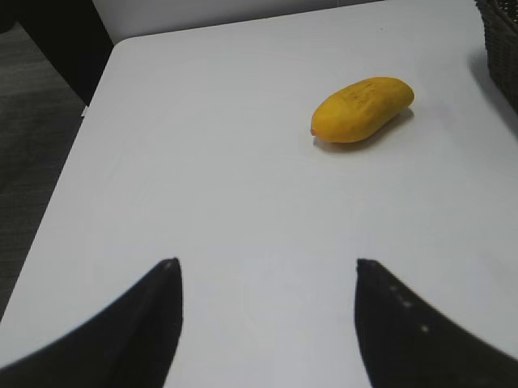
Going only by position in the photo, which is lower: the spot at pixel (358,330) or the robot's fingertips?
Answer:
The spot at pixel (358,330)
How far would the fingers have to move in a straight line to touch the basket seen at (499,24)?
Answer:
Roughly 40.8 centimetres
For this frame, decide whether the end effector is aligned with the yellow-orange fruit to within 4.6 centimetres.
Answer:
No
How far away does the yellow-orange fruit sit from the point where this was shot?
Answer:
Roughly 41.4 centimetres
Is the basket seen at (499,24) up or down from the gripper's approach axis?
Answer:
Up
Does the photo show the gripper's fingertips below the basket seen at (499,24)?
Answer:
Yes
